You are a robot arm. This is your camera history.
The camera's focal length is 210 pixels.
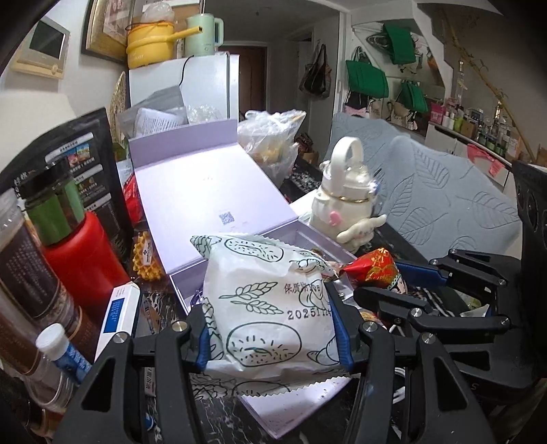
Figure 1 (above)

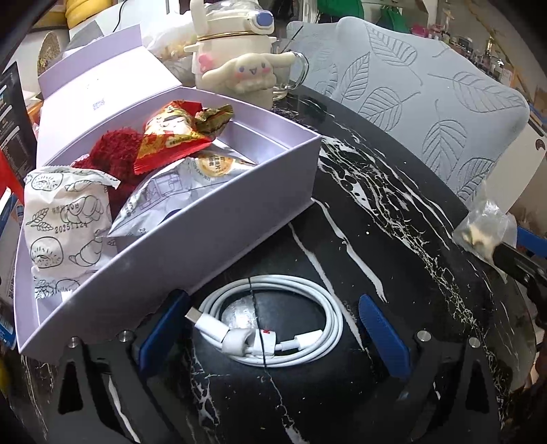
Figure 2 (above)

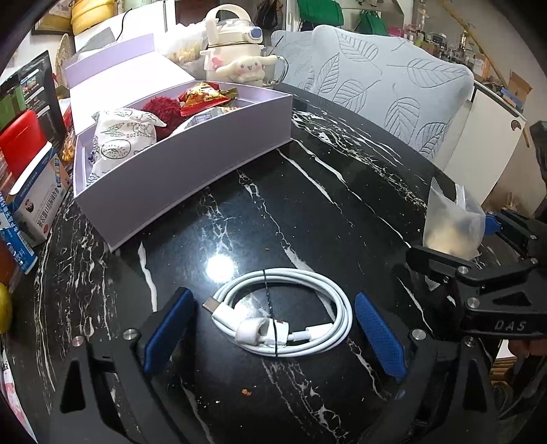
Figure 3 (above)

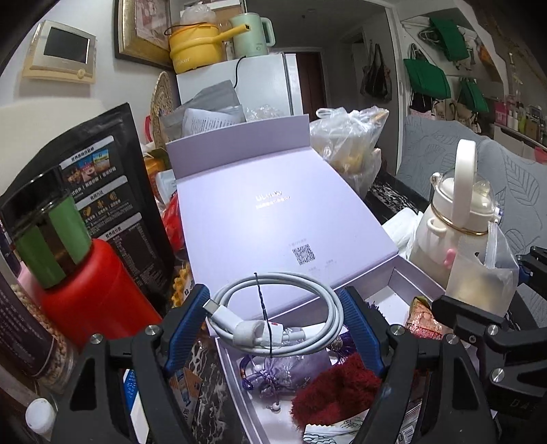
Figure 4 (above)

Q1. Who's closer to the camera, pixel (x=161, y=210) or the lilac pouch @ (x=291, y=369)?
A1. the lilac pouch @ (x=291, y=369)

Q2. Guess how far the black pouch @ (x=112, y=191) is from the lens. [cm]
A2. 18.6 cm

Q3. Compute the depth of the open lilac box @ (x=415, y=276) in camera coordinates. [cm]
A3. 19.5 cm

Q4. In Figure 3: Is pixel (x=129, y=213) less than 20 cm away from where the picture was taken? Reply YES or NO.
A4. YES

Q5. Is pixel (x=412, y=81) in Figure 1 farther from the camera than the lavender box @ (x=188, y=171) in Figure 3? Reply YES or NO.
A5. YES

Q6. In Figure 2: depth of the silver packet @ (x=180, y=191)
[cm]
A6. 11.2 cm

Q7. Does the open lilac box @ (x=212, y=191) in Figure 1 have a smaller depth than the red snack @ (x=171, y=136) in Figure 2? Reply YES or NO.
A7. NO

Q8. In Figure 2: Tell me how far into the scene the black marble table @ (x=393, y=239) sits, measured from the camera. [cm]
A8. 14.0 cm

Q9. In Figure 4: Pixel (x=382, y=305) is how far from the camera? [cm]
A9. 22.1 cm

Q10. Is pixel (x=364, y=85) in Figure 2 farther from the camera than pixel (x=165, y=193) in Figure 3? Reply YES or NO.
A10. YES

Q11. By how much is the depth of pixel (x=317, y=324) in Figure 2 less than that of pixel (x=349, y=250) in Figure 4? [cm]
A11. 10.8 cm

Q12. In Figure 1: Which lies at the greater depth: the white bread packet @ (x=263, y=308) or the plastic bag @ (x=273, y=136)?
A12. the plastic bag

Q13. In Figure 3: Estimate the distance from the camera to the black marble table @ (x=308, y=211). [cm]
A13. 16.0 cm

